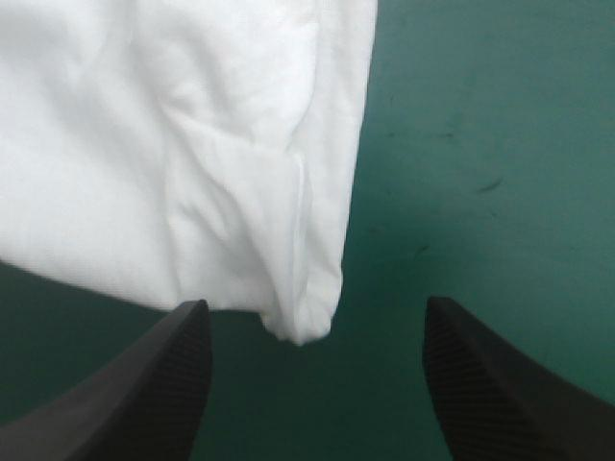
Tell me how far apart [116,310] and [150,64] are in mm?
91

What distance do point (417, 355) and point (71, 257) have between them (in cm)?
12.6

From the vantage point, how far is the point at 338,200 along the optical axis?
0.534 feet

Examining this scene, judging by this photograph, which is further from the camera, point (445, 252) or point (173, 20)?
point (445, 252)

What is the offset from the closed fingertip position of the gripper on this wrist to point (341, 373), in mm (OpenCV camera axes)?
(12, 29, 53)

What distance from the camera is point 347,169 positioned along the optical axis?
16.3 cm

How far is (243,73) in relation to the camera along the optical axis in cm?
14.1

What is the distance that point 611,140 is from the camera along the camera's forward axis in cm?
16.0

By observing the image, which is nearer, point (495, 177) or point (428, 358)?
point (428, 358)

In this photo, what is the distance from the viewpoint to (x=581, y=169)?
0.161 meters

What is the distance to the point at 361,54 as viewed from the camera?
160 mm

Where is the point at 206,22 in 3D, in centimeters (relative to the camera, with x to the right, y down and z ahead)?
(-2.9, -5.3, 13.7)

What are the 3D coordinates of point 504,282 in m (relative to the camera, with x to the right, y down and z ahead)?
(0.069, 0.026, 0.167)

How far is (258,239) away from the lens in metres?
0.149

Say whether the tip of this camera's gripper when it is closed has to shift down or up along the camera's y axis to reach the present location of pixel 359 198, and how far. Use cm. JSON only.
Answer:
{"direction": "up", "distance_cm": 3.6}

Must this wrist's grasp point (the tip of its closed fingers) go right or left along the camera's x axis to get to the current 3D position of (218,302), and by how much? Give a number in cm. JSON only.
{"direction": "left", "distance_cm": 3.2}

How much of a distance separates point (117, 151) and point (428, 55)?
110 mm

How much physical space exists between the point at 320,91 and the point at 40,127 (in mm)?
97

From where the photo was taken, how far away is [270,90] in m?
0.142

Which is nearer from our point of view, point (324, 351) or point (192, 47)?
point (192, 47)

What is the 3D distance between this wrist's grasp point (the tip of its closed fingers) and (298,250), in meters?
0.039

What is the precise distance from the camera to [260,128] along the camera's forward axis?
142mm

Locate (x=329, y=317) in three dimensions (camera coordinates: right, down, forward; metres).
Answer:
(0.008, 0.039, 0.168)

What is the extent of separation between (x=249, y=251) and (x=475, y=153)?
0.084 metres
